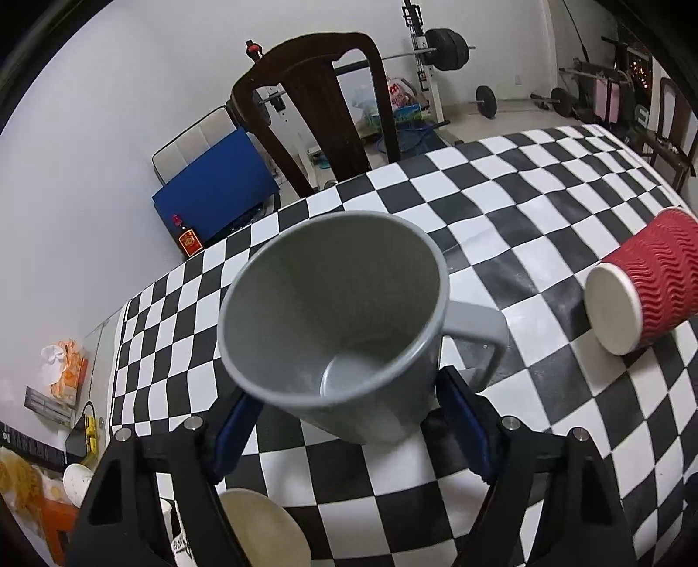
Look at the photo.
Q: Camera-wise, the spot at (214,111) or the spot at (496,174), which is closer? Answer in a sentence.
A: Between the spot at (214,111) and the spot at (496,174), the one more in the foreground is the spot at (496,174).
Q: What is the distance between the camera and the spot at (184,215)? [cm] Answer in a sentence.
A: Measured from the camera, the spot at (184,215) is 81 cm away.
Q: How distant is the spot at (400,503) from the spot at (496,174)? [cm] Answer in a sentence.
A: The actual distance between the spot at (496,174) and the spot at (400,503) is close to 30 cm.
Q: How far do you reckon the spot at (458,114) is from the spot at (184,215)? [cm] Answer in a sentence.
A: A straight line from the spot at (458,114) to the spot at (184,215) would be 213 cm long.
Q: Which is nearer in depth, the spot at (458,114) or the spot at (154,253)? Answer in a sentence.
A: Looking at the spot at (458,114) and the spot at (154,253), the camera sits closer to the spot at (154,253).
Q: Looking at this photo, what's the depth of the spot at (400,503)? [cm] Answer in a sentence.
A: In camera coordinates, the spot at (400,503) has a depth of 12 cm.
